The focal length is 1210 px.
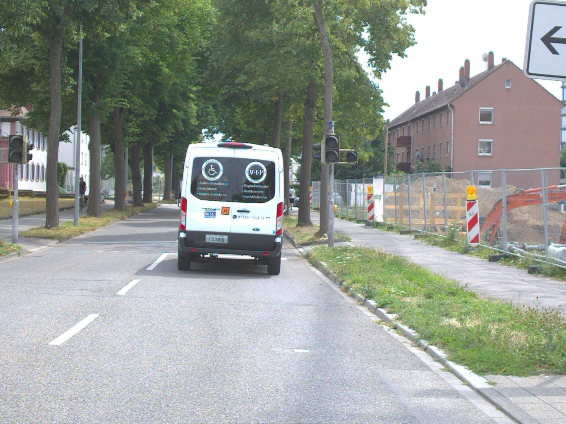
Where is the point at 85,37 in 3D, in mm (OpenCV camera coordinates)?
(-7166, -6259, 43766)

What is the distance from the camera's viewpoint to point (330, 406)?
902 centimetres

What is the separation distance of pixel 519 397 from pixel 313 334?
455 cm

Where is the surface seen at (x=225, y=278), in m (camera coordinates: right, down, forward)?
(-1.08, 1.25, 22.91)

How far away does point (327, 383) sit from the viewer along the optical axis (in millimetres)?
10067

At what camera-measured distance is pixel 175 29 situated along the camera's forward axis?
59.5 m

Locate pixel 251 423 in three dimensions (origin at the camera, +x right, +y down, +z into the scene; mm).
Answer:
(-212, 1428, 8248)

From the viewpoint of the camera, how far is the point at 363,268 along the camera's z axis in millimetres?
24216

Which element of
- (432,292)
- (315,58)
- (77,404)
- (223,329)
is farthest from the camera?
(315,58)

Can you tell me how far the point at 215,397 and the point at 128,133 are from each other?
54773 millimetres

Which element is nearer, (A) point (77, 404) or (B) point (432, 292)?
(A) point (77, 404)

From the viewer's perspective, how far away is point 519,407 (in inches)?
355

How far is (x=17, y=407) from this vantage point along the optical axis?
27.5 ft

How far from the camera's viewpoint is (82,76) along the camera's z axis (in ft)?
143

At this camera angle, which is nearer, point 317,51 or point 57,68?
point 317,51

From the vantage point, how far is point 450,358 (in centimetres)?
1170

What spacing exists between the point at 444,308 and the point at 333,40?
2092 cm

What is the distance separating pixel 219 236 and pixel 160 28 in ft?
102

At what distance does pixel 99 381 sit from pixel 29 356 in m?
1.42

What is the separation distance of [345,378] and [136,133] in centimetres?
5413

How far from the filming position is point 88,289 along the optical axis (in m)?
19.0

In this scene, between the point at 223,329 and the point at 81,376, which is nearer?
the point at 81,376

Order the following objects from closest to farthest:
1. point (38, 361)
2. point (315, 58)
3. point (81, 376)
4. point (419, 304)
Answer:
point (81, 376)
point (38, 361)
point (419, 304)
point (315, 58)
